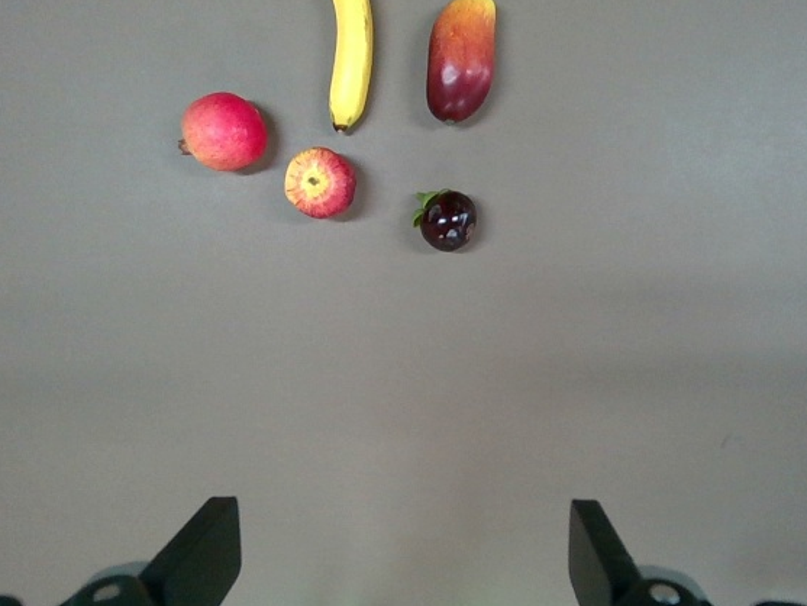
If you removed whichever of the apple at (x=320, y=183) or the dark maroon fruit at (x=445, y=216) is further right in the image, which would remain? the apple
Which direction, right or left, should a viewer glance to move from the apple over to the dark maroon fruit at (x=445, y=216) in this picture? right
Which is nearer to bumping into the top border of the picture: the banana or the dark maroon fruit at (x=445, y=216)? the banana
